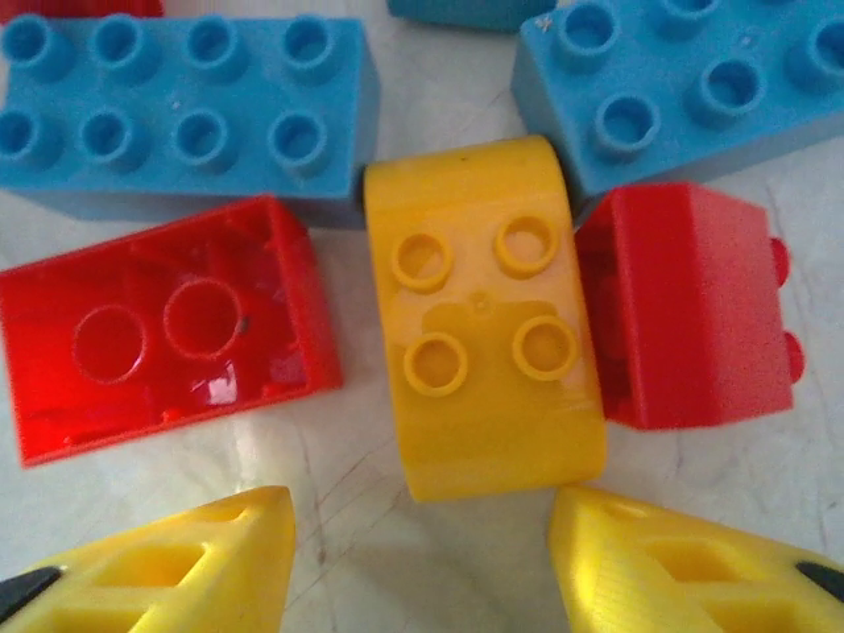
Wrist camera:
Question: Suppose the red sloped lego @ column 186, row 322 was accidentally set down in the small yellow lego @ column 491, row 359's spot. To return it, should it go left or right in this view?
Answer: left

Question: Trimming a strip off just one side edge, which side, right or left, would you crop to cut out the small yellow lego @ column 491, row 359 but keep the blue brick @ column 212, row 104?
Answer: right

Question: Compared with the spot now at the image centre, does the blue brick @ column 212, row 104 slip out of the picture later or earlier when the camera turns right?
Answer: earlier

